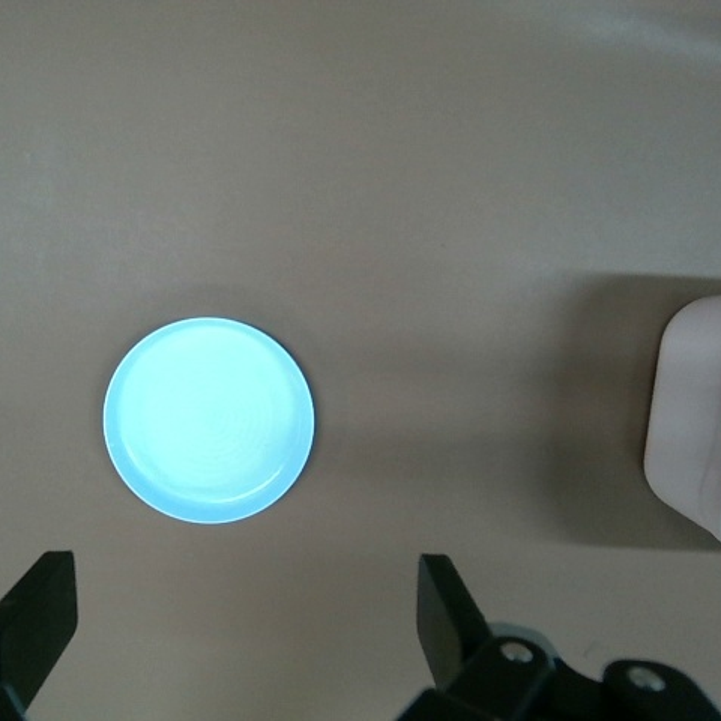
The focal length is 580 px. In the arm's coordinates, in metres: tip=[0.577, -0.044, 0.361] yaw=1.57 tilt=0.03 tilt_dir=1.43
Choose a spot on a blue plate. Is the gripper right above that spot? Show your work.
Blue plate: at (209, 409)
Spot straight below the gripper: (261, 398)
Error right in the picture ≈ -0.047 m
Error up in the picture ≈ -0.009 m
Picture right, in the arm's axes = (cos(yaw), sin(yaw)) = (cos(1.57), sin(1.57)) = (0.001, 1.000)
Picture up, in the arm's axes = (-sin(yaw), cos(yaw)) = (-1.000, 0.001)
Move = error right × picture right + error up × picture up = -0.047 × (0.001, 1.000) + (-0.009) × (-1.000, 0.001) = (0.009, -0.047) m
Target = tip + move = (0.577, -0.044) + (0.009, -0.047) = (0.586, -0.091) m
Distance to move = √(0.009² + (-0.047)²) = 0.048 m
Lined up (within 0.02 m)? 0.048 ≥ 0.02, so no
